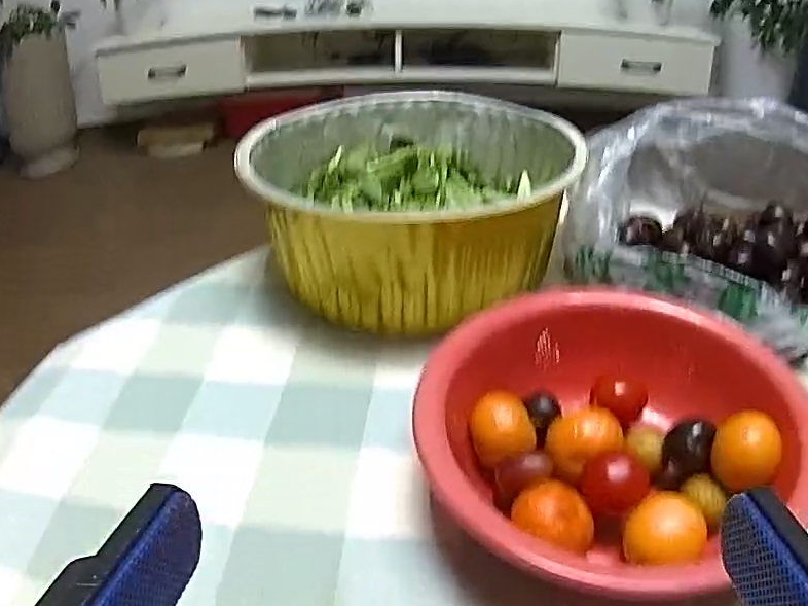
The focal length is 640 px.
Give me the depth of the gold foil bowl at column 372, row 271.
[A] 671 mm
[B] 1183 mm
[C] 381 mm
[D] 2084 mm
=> C
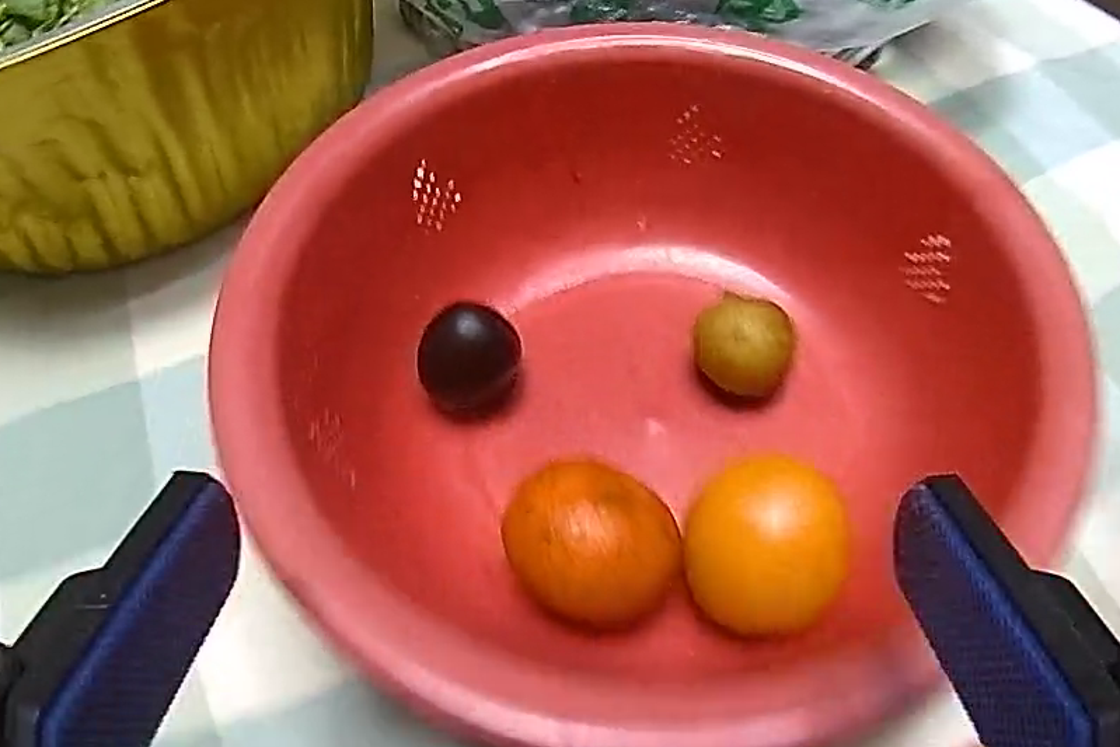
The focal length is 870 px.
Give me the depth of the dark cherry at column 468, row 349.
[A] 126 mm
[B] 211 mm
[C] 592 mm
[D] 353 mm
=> B
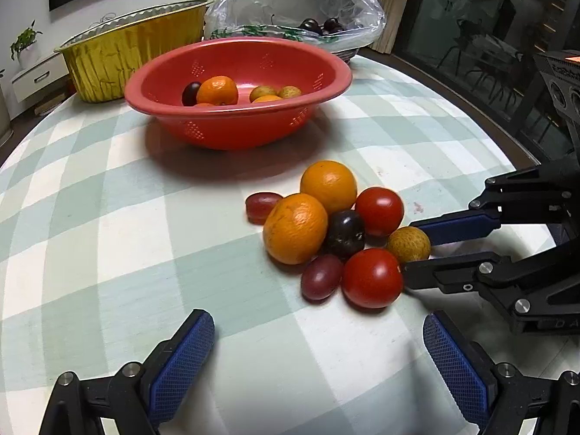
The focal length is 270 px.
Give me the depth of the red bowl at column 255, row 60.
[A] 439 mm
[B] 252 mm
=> B
